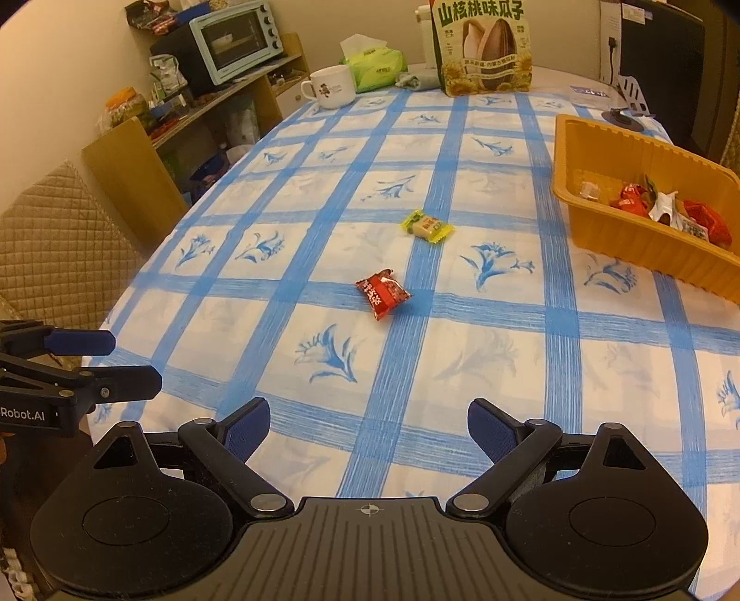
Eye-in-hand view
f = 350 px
### Report the depth value at the red snack packet at pixel 383,294. Reply in plain English.
The range from the camera to the red snack packet at pixel 383,294 is 0.272 metres.

### Report the depth value at the orange tray at pixel 638,241. Reply in plain English.
The range from the camera to the orange tray at pixel 638,241 is 0.225 metres.

### Report the depth value at the white tablecloth at pixel 486,352. Reply in plain English.
The range from the camera to the white tablecloth at pixel 486,352 is 0.240 metres.

### Can you estimate how wide the red snack packet at pixel 383,294 actually is? Reply in plain English.
The real width of the red snack packet at pixel 383,294 is roughly 0.028 metres.

